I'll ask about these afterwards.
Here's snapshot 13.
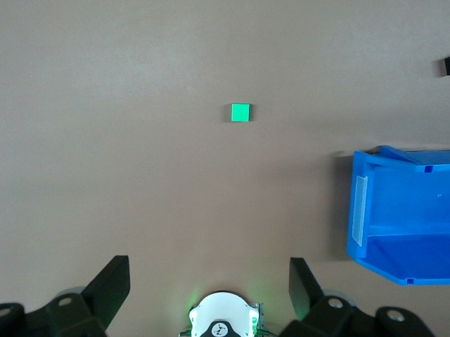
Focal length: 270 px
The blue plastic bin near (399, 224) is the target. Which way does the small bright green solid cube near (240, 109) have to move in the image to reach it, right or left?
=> right
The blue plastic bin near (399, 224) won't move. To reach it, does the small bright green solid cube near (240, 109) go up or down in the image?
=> down
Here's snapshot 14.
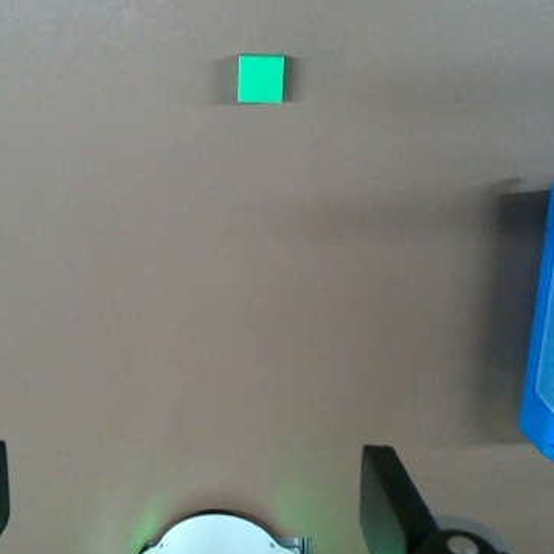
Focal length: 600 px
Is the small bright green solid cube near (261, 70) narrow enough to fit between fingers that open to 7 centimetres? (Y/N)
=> Y.
